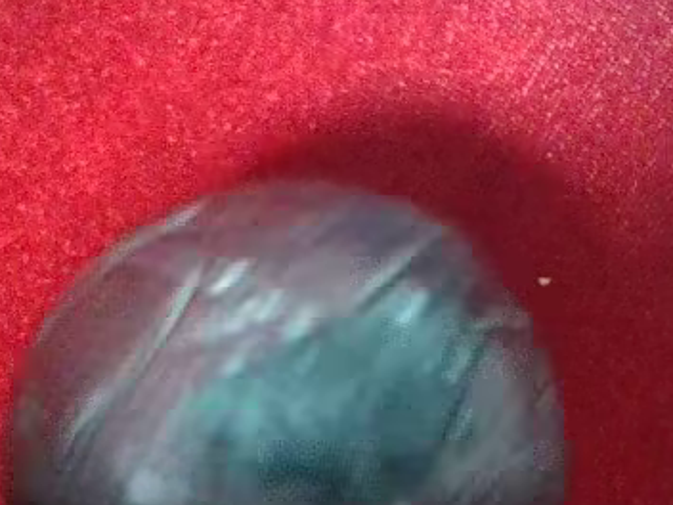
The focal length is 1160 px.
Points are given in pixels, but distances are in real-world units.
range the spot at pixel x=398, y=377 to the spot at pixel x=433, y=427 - 6 millimeters
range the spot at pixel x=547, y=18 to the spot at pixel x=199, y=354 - 71 millimeters
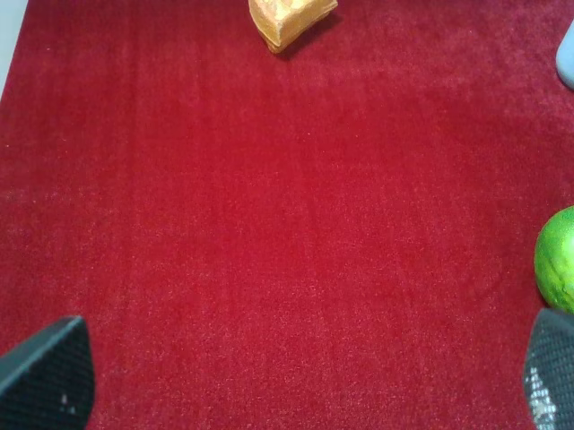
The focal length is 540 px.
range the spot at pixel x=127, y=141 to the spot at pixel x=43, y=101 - 76 millimeters
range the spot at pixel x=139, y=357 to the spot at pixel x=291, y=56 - 251 millimeters
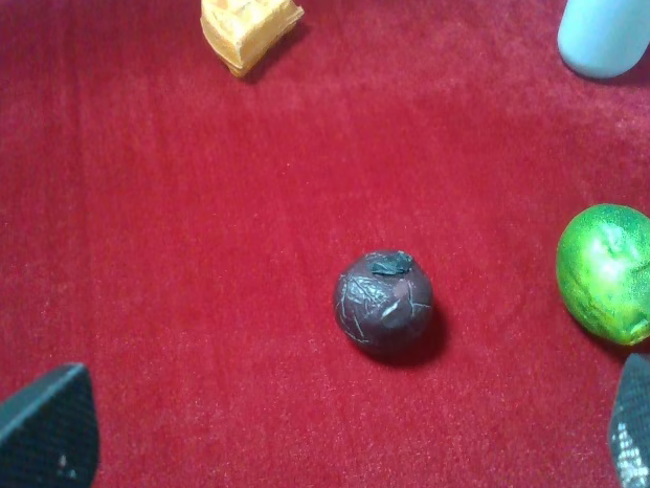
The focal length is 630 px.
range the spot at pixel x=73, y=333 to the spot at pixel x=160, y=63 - 252 millimeters
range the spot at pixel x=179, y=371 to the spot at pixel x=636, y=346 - 284 millimeters
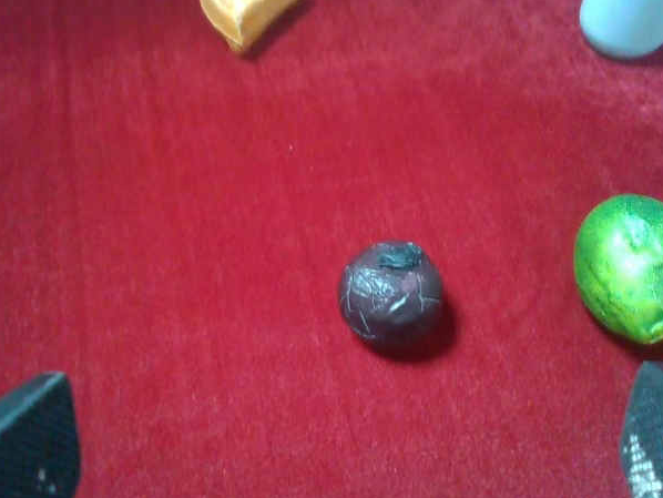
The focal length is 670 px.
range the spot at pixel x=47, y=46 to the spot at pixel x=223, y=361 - 316 millimeters
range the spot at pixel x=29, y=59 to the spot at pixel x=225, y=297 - 275 millimeters
